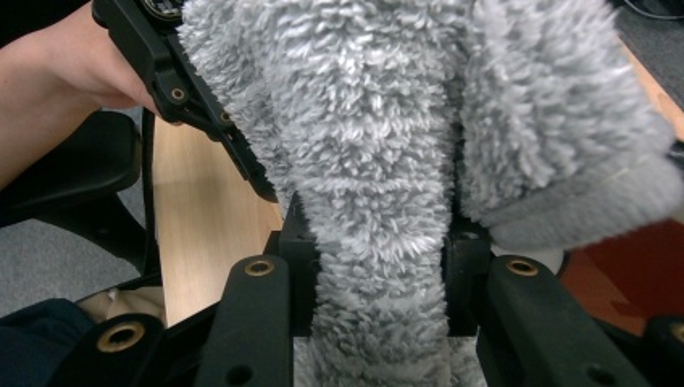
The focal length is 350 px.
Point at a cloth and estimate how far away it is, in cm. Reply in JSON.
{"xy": [379, 121], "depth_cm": 6.7}
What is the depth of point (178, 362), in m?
0.063
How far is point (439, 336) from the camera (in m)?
0.076
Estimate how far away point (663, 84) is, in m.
1.125
